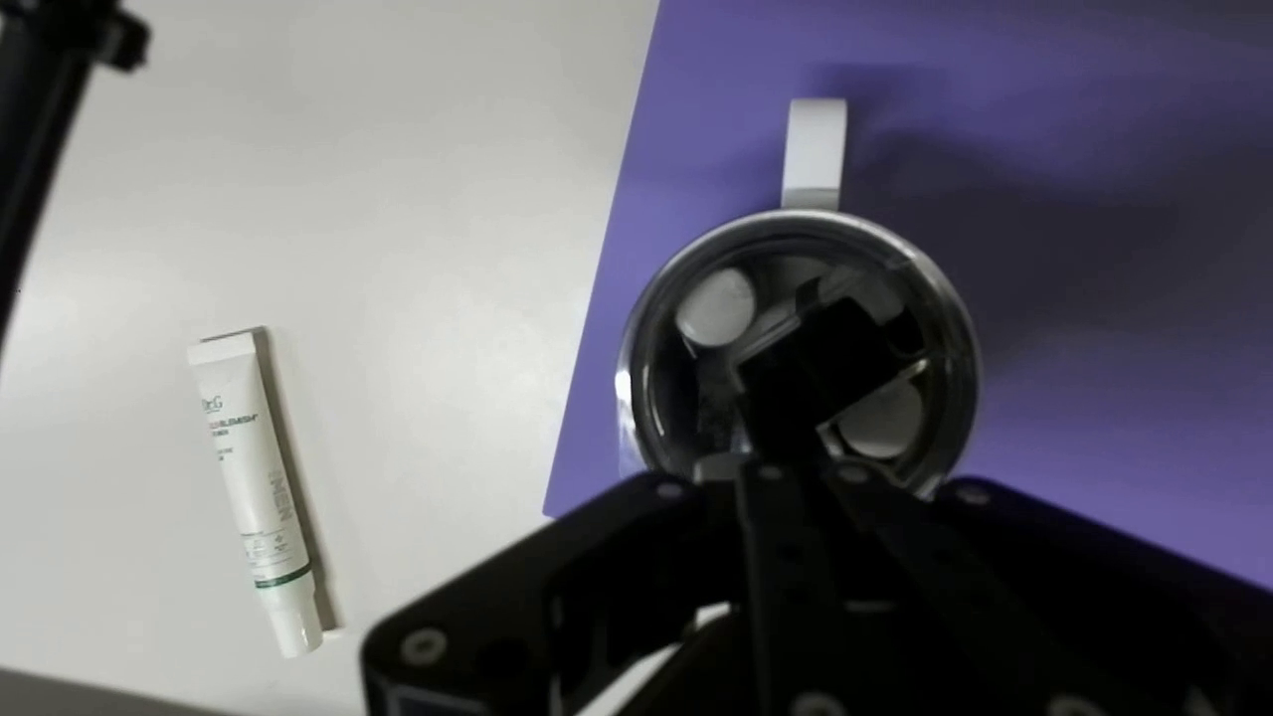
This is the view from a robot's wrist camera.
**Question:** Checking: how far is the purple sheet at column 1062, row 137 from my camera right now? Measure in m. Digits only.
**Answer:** 0.243

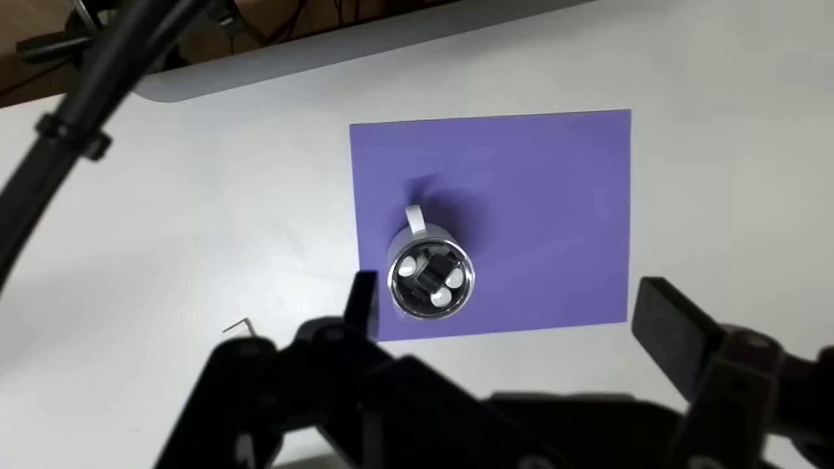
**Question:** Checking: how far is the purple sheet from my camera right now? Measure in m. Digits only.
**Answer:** 0.558

